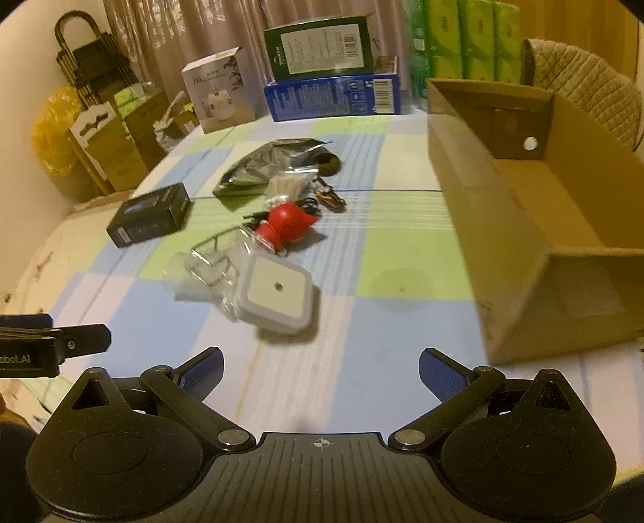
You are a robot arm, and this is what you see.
Q1. Estimate the true distance between the spot at pixel (199, 52) and the spot at pixel (231, 45). Answer in a sentence.
A1. As the crow flies, the spot at pixel (199, 52) to the spot at pixel (231, 45) is 20.1 centimeters.

Q2. Judging by depth only, is the spot at pixel (456, 58) nearer to the viewer than the spot at pixel (231, 45)? (Y/N)
A2. Y

Q3. The spot at pixel (185, 104) is less than 85 centimeters from camera, true? (Y/N)
A3. N

